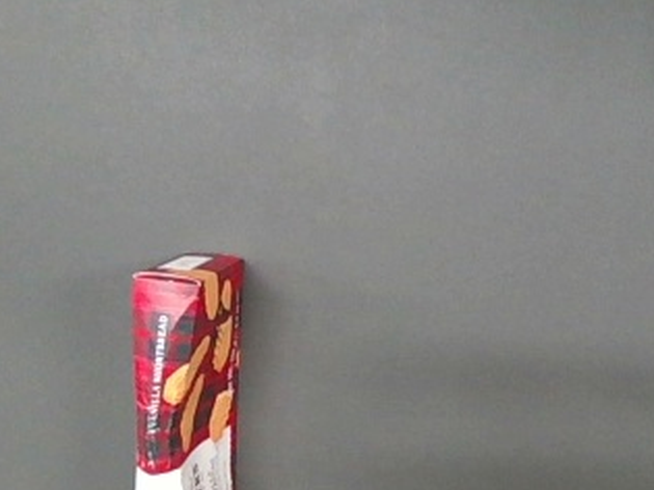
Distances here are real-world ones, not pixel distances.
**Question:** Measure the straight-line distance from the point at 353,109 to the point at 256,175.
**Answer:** 7cm

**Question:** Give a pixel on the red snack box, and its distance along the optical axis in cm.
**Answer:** 187,422, 46cm

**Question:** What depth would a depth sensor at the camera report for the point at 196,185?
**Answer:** 53cm

